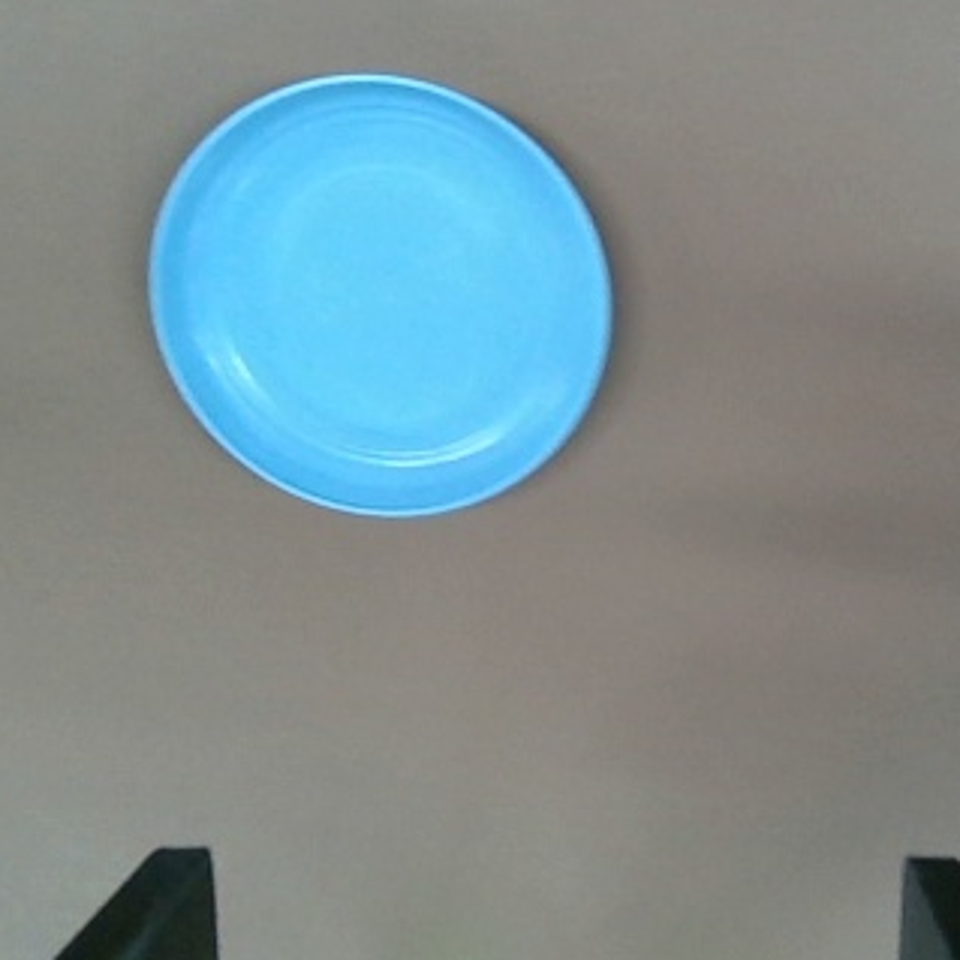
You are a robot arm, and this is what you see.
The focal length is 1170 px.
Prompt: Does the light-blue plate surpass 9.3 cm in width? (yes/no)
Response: yes

